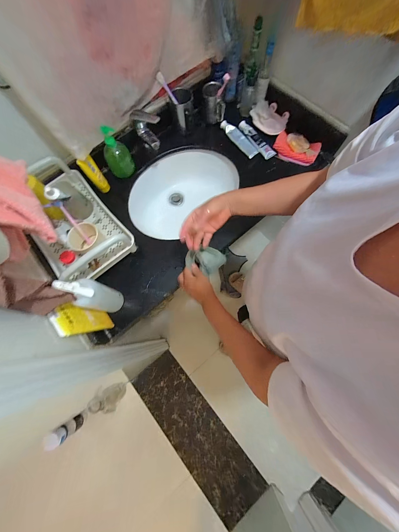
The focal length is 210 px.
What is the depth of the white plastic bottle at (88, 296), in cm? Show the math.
Edge pixels: (51, 286), (124, 300)
Actual span ~ 17.9 cm
Apparent span = sqrt((124 - 51)**2 + (300 - 286)**2) = 74 px
Depth = focal length * actual span / apparent span = 210 * 17.9 / 74 = 50.8 cm
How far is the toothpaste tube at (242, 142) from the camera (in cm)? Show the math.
Edge pixels: (222, 121), (255, 156)
Actual span ~ 17.8 cm
Apparent span = sqrt((255 - 222)**2 + (156 - 121)**2) = 48 px
Depth = focal length * actual span / apparent span = 210 * 17.8 / 48 = 77.9 cm
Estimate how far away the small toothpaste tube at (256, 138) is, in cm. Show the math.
Edge pixels: (241, 121), (271, 157)
Actual span ~ 17.7 cm
Apparent span = sqrt((271 - 241)**2 + (157 - 121)**2) = 47 px
Depth = focal length * actual span / apparent span = 210 * 17.7 / 47 = 79.1 cm
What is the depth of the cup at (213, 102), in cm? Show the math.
Edge pixels: (210, 81), (217, 123)
Actual span ~ 15.6 cm
Apparent span = sqrt((217 - 210)**2 + (123 - 81)**2) = 43 px
Depth = focal length * actual span / apparent span = 210 * 15.6 / 43 = 76.2 cm
